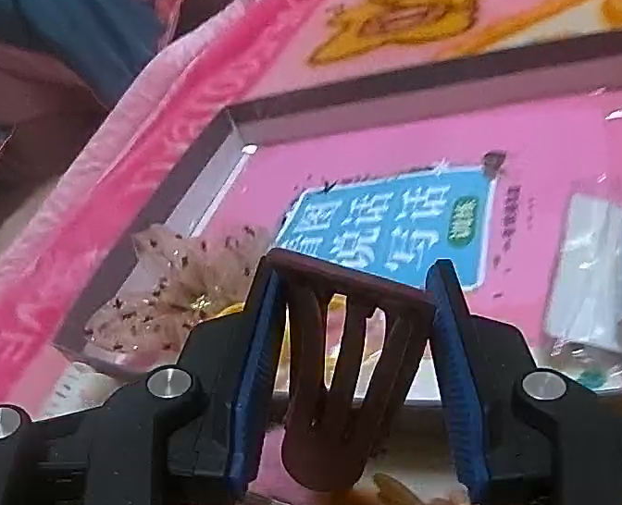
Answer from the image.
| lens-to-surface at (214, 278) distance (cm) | 28.7 |
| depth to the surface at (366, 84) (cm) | 36.0 |
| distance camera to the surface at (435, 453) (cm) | 20.0 |
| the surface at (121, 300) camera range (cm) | 28.1 |
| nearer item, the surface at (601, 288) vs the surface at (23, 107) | surface at (601, 288) |
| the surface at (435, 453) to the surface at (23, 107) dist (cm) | 59.0 |
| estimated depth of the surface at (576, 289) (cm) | 19.7 |
